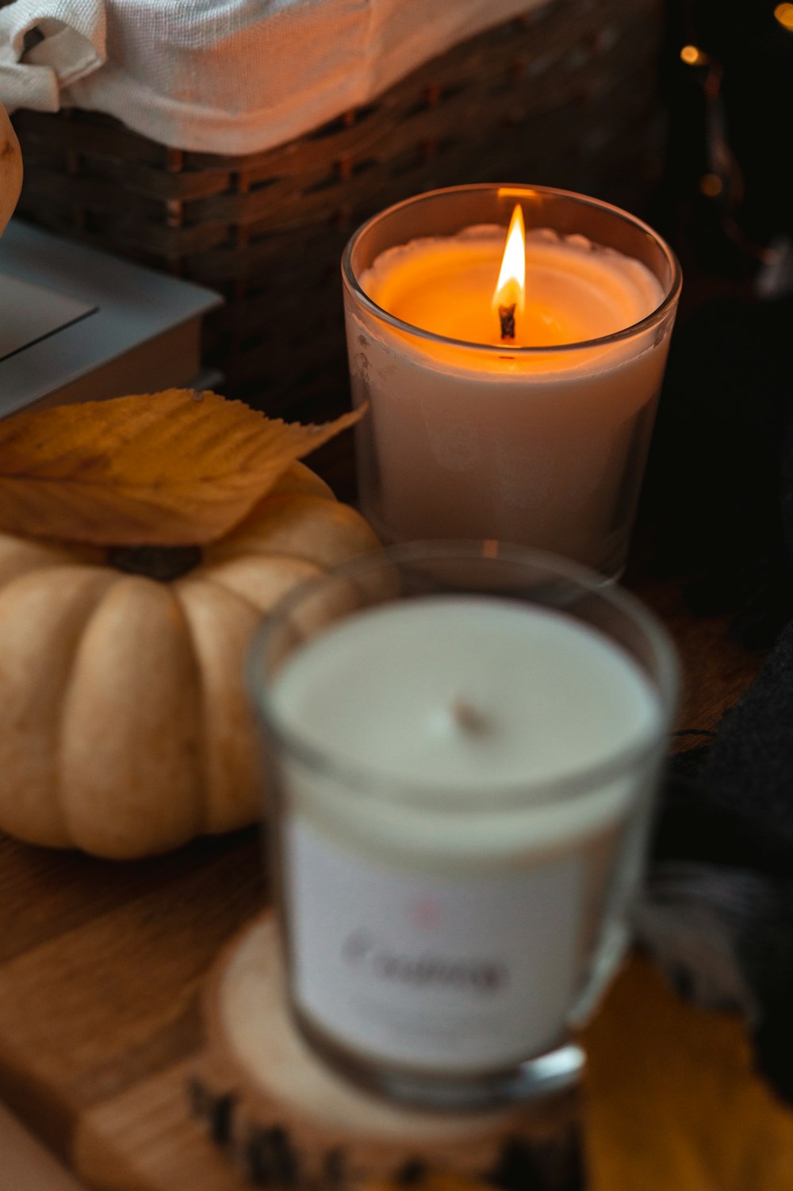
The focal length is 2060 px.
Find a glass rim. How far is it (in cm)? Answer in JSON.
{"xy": [438, 790], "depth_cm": 34.8}
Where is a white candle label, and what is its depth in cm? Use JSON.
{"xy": [432, 955], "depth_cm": 37.4}
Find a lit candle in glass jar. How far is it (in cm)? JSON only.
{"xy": [508, 369], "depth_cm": 49.7}
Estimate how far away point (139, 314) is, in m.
0.566
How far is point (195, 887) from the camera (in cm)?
47.1
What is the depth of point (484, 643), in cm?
39.3
